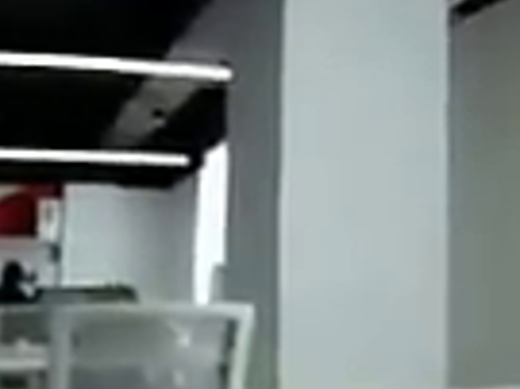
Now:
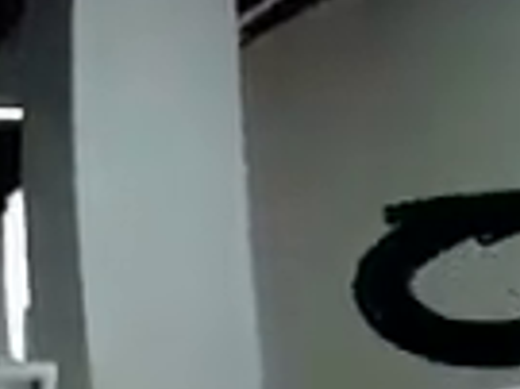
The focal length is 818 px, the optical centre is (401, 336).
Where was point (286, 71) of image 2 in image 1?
[494, 52]
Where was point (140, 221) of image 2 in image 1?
[340, 185]
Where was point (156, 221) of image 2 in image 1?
[355, 186]
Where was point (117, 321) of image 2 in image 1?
[309, 279]
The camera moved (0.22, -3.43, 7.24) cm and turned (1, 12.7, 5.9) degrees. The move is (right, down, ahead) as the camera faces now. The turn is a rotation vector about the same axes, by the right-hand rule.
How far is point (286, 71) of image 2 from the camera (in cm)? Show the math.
Same point in image 1: (494, 52)
Lens distortion: too large to triangulate
Depth ≈ 357.7 cm
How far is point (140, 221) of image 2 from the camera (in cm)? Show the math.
Same point in image 1: (340, 185)
Lens distortion: too large to triangulate
Depth ≈ 280.4 cm
